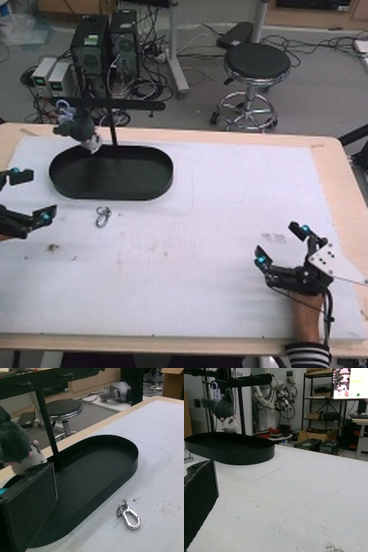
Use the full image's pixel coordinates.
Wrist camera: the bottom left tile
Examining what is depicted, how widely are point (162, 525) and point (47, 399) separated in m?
2.743

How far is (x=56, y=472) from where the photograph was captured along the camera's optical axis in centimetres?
37.3

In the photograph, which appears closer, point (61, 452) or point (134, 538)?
point (134, 538)

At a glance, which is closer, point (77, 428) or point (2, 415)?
point (2, 415)

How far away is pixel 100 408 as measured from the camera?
239.1cm

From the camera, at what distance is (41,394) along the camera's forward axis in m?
0.283

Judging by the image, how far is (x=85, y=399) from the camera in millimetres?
2713

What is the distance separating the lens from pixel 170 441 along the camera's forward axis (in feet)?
1.355

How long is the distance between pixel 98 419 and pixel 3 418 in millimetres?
1937

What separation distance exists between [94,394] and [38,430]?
1323mm

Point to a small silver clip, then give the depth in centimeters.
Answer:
[130, 516], 26.1 centimeters

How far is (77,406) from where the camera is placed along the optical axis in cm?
125.5

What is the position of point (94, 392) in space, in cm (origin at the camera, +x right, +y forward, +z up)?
(5.6, 295.9, 118.3)

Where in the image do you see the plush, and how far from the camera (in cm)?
(5,445), 25.3 cm

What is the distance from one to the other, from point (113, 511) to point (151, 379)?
3.490 meters

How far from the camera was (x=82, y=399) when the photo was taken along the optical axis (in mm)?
2757

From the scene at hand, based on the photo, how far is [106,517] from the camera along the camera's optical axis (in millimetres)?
266

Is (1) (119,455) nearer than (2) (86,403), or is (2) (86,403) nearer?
(1) (119,455)

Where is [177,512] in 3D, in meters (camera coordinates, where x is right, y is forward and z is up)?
(0.137, 0.250, -0.085)
